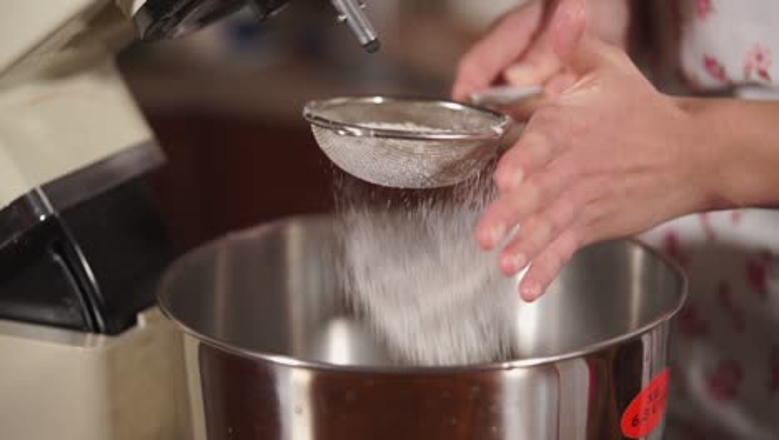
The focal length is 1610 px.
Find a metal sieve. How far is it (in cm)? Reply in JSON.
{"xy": [406, 139], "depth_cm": 78.6}
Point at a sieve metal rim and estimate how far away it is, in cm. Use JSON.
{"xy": [401, 134], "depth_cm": 78.1}
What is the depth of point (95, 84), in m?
0.90
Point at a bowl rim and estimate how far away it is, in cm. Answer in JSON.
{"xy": [411, 370], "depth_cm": 70.2}
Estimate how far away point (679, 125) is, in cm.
80.0
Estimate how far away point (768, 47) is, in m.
0.95
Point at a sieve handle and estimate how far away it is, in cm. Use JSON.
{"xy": [505, 95], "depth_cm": 92.9}
